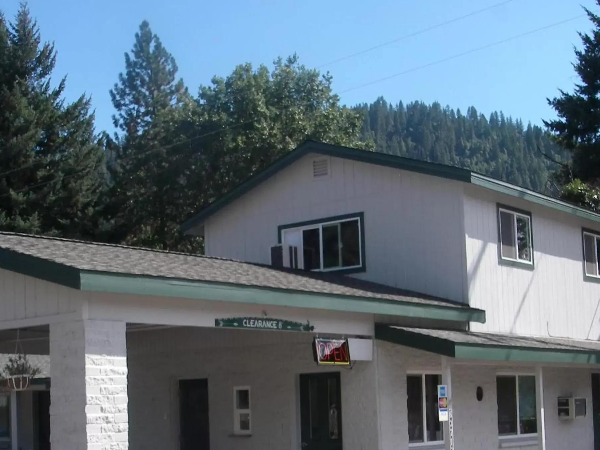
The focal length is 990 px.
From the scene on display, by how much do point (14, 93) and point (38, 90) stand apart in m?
1.92

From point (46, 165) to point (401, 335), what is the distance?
79.3ft

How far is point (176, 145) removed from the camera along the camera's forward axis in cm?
4194

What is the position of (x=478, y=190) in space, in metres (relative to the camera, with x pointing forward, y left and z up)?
(18.17, -3.25, 0.62)

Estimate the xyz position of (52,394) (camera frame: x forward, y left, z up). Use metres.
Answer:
(11.55, 2.93, -2.01)

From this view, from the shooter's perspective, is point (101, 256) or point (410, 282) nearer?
point (101, 256)

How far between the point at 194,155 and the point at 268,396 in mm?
25137

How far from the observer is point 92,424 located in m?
11.2

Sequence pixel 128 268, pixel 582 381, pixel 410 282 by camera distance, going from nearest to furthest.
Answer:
pixel 128 268
pixel 410 282
pixel 582 381

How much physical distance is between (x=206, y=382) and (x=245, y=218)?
4102 mm

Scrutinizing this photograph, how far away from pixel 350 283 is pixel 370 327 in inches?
60.8

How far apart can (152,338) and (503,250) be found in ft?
22.6

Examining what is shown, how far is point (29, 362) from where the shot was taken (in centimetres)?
2427

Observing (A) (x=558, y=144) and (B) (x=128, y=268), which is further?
(A) (x=558, y=144)

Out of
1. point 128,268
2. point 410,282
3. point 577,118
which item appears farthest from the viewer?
point 577,118

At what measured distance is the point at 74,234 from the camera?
36652 mm

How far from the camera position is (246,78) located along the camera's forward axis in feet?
141

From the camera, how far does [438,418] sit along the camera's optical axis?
1680 cm

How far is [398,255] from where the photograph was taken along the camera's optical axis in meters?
18.4

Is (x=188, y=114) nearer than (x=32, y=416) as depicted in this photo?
No

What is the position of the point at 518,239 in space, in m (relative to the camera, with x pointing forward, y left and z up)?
(19.40, -4.24, -0.28)

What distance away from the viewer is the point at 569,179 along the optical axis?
123 feet

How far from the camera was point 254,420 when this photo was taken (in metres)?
17.4
